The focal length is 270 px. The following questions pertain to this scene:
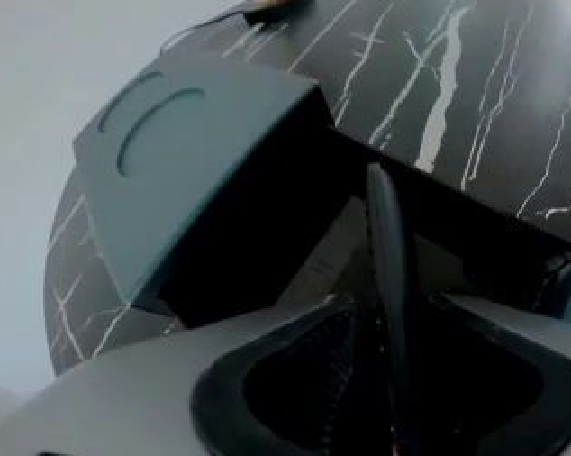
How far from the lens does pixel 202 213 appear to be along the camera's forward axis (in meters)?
0.14

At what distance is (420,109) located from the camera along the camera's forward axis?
7.12 inches

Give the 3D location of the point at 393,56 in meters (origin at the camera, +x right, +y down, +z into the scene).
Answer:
(0.099, -0.171, 0.221)

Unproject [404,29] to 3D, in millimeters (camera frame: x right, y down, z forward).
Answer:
(121, -225, 234)

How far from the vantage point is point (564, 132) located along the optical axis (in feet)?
0.38

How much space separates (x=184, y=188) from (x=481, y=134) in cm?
19.2

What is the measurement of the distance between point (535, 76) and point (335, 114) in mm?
186

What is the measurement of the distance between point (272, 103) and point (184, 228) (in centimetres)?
7.9

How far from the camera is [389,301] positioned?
8.4 centimetres

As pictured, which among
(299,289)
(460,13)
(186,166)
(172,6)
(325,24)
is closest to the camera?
(186,166)

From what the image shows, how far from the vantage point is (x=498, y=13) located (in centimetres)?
18.3

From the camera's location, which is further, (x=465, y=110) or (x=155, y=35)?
(x=155, y=35)

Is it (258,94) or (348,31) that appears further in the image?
(348,31)

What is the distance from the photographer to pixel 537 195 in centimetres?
11.6

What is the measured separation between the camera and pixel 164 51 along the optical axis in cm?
49.7

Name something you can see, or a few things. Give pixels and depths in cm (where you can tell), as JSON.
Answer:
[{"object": "black remote control", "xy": [382, 238]}, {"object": "teal container", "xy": [175, 166], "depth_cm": 16.0}]

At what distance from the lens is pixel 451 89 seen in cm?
17.4

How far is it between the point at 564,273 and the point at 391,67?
22.7 centimetres
